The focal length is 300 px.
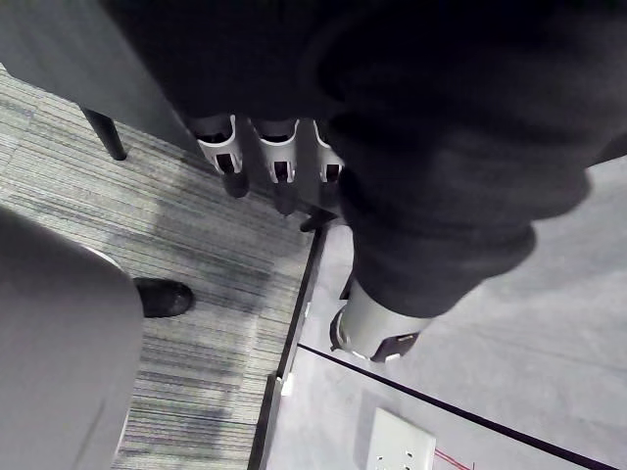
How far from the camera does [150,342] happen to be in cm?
56.4

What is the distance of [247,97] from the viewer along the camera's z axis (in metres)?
0.071

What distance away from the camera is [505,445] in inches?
9.74

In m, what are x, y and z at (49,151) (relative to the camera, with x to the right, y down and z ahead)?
(-0.475, -0.163, 0.517)

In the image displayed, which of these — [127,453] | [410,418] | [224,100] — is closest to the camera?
[224,100]

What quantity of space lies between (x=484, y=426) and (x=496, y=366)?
53 mm

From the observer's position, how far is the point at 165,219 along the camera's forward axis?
1.916 ft

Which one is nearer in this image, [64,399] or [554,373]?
[64,399]

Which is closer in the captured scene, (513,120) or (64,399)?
(513,120)

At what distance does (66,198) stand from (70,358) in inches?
21.08

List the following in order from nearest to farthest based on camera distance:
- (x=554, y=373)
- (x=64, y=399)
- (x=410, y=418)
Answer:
1. (x=64, y=399)
2. (x=554, y=373)
3. (x=410, y=418)

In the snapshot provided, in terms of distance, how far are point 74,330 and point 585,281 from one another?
33.2 centimetres

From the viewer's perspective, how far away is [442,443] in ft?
0.970

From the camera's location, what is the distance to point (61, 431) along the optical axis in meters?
0.122

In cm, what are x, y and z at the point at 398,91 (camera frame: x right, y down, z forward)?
(1.2, -2.5, 4.8)

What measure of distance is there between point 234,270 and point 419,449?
460 mm

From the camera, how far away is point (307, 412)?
1.875ft

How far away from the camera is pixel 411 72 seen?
45 millimetres

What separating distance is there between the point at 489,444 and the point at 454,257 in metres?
0.275

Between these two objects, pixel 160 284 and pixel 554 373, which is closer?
pixel 554 373

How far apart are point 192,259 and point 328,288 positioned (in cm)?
28.7

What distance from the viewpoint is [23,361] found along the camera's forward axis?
0.110m

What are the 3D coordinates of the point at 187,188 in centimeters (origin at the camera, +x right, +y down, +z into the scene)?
(-27.3, -11.4, 60.5)
